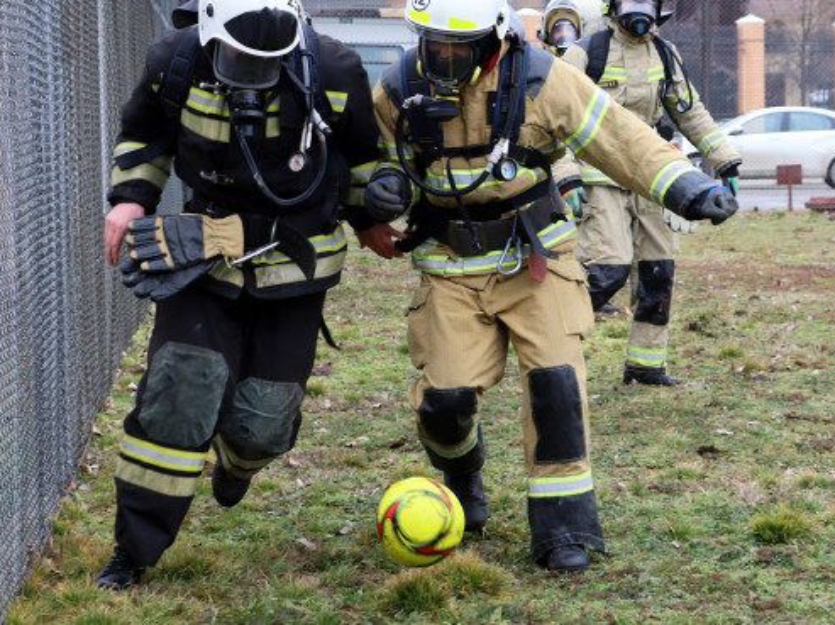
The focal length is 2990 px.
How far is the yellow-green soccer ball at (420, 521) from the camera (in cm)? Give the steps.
Opposite edges: (420, 476), (420, 567)
Actual span: about 28.0 cm
Span in the image = 567 - 476 = 91 px
Distance from the camera = focal length * actual span / span in the image = 2990 * 28.0 / 91 = 920.0 cm
